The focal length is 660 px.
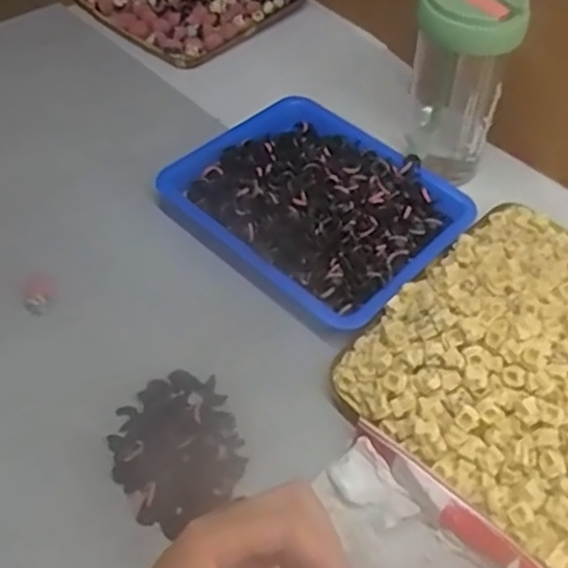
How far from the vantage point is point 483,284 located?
1.546ft

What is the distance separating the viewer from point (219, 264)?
53.3cm

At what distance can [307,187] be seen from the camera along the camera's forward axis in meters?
0.506

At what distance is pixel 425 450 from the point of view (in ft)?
1.337

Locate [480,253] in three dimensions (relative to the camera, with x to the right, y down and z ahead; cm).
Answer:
(15.0, -2.3, 48.8)

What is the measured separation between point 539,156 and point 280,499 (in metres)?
0.415

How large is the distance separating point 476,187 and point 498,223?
10.2 cm

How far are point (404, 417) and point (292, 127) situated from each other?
29.5 cm

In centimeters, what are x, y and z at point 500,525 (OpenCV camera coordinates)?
(12.6, 13.9, 38.1)

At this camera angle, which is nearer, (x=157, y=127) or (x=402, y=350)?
(x=402, y=350)

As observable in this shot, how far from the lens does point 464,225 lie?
0.514 m

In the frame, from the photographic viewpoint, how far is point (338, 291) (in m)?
0.479

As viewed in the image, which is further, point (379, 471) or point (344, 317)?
point (344, 317)

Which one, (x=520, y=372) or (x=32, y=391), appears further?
(x=32, y=391)

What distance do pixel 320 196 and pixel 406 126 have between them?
0.473 ft

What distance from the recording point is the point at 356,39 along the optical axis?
0.695 meters

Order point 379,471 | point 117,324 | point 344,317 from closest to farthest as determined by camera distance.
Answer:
point 379,471 → point 344,317 → point 117,324

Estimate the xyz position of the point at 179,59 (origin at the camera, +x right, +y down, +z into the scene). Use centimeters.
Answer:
(-10.7, -23.3, 68.1)

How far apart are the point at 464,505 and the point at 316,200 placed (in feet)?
0.780

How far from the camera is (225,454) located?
42.6 centimetres

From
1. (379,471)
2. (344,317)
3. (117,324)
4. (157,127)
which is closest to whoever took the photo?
(379,471)

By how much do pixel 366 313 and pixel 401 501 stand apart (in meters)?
0.128

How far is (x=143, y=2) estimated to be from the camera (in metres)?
0.722
